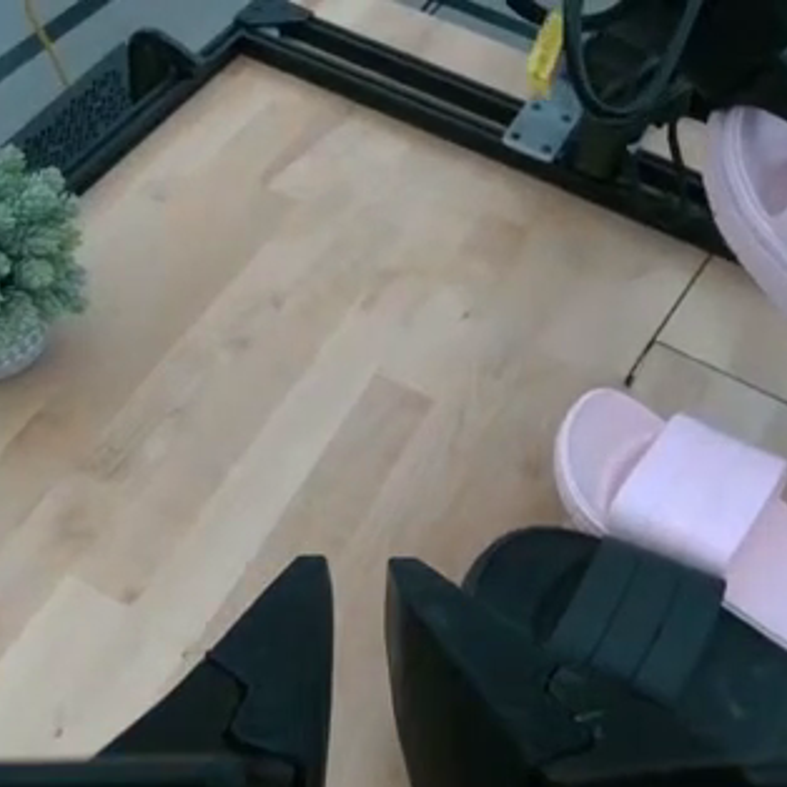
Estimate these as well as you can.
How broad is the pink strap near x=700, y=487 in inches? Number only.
2.8
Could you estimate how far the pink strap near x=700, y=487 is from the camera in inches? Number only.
18.6
